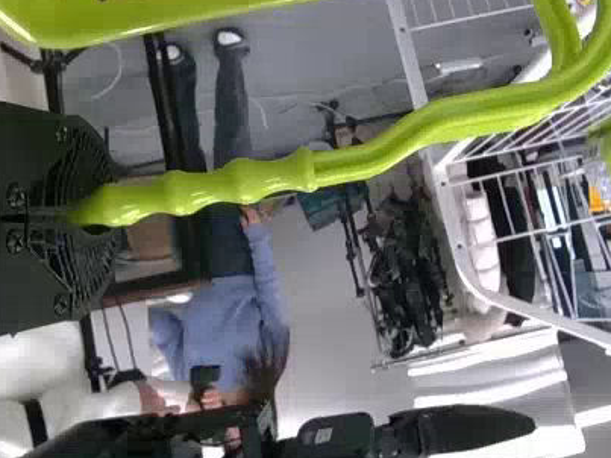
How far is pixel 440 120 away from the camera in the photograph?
158mm

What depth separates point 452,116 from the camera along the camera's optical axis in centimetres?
15.8

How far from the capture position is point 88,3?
1.124 ft

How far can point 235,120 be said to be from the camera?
2.191 meters

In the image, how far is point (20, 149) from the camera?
0.155 metres

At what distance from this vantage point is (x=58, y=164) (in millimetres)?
170

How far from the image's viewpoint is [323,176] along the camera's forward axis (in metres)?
0.165

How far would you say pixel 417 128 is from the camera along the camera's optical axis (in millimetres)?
160

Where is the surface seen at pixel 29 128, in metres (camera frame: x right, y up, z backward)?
(-0.073, 0.027, -0.158)

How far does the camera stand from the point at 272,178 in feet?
0.543
